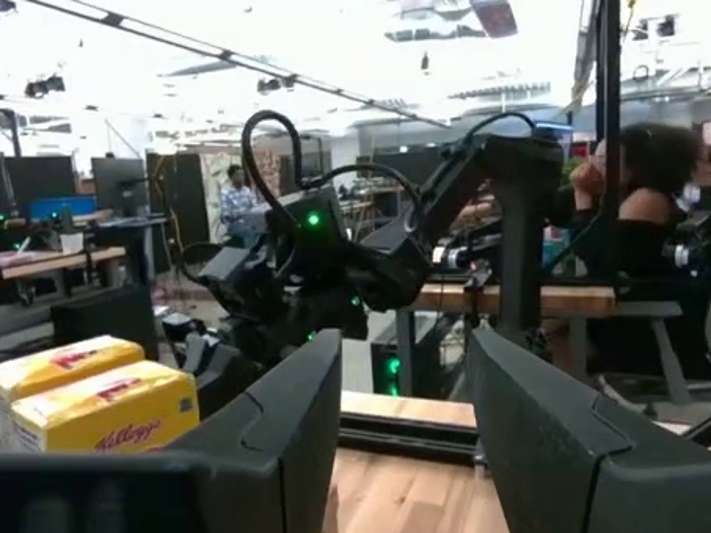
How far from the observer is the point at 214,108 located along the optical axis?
18.252ft

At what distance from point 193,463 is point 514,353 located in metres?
0.07

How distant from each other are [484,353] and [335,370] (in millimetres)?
28

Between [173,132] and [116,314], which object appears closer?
[116,314]

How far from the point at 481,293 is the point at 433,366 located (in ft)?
1.92

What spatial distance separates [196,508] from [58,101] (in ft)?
19.27

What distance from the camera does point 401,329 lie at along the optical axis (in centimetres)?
189.8

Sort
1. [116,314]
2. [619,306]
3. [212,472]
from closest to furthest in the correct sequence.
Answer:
[212,472] < [619,306] < [116,314]

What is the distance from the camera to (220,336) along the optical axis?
15.82 inches

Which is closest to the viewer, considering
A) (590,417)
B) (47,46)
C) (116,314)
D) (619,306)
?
(590,417)

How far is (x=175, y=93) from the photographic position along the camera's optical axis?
5365 mm

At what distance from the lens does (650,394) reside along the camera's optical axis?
1.57 m

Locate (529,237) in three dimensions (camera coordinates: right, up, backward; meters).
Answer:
(0.204, 0.034, -0.591)

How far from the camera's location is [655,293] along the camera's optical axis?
154.0 cm

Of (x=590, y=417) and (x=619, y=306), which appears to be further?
(x=619, y=306)

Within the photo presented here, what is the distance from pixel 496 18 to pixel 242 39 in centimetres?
253.0

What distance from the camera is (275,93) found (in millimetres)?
5762

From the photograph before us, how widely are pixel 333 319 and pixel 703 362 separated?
152.5 centimetres

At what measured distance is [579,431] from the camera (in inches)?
2.50

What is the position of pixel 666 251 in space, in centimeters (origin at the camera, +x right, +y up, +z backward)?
(96.3, 4.6, -154.4)

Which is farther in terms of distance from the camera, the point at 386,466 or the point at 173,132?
the point at 173,132

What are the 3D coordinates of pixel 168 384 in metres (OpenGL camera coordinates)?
(-0.094, -0.060, -0.256)

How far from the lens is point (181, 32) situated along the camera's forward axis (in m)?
4.54
